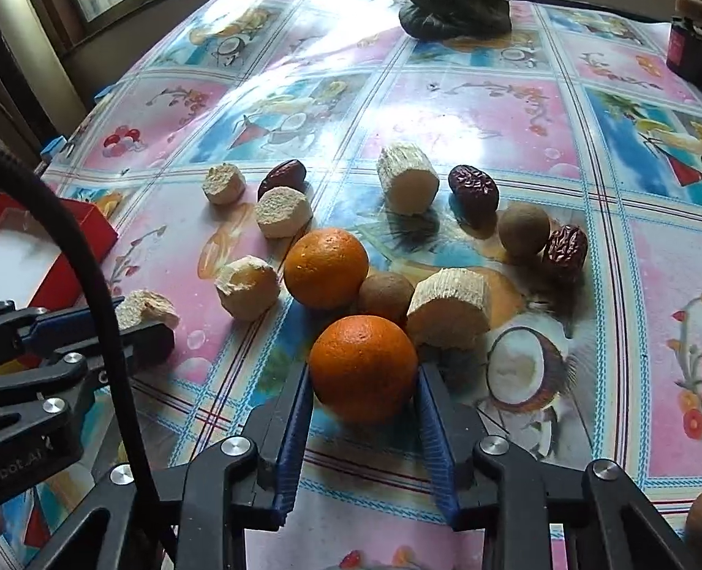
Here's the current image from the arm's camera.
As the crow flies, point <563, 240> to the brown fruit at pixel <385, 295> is 7.4 centimetres.
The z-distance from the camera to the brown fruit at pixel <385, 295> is 13.3 centimetres.
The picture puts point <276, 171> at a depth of 19.5 centimetres.
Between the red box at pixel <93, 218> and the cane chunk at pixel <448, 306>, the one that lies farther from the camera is the red box.
